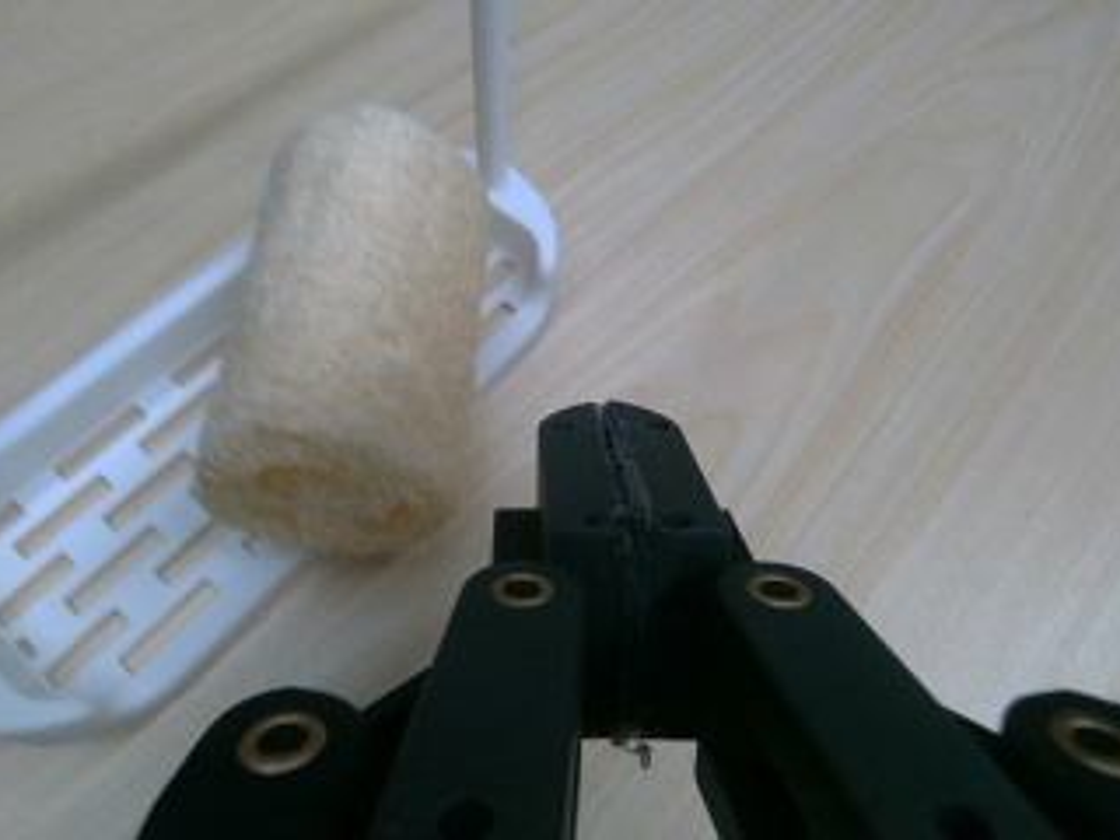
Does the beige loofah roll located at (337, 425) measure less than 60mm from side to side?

Yep

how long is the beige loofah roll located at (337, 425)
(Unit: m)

It measures roughly 0.087m.

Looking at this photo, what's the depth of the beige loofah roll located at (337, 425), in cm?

Looks like 12.8cm.

